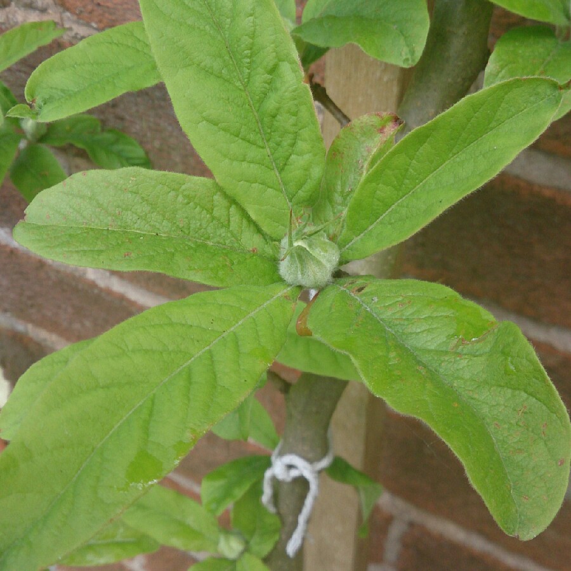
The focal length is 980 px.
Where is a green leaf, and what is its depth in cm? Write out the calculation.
Position in the image: (149, 228)
Edge pixels: (27, 209), (269, 247)
Apparent span = sqrt((269 - 27)^2 + (247 - 209)^2) = 245 px
Physical span ≈ 8.8 cm
Distance = focal length * physical span / apparent span = 980 * 8.8 / 245 = 35.2 cm
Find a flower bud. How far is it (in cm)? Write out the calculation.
Position in the image: (308, 260)
Edge pixels: (280, 267), (338, 254)
Apparent span = sqrt((338 - 280)^2 + (267 - 254)^2) = 59 px
Physical span ≈ 2.1 cm
Distance = focal length * physical span / apparent span = 980 * 2.1 / 59 = 34.9 cm
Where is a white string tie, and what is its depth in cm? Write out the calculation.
Position in the image: (289, 474)
Edge pixels: (292, 556), (295, 455)
Apparent span = sqrt((295 - 292)^2 + (556 - 455)^2) = 101 px
Physical span ≈ 5.4 cm
Distance = focal length * physical span / apparent span = 980 * 5.4 / 101 = 52.4 cm
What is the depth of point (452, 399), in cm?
30.8
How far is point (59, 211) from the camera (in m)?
0.353
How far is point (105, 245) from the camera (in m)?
0.343
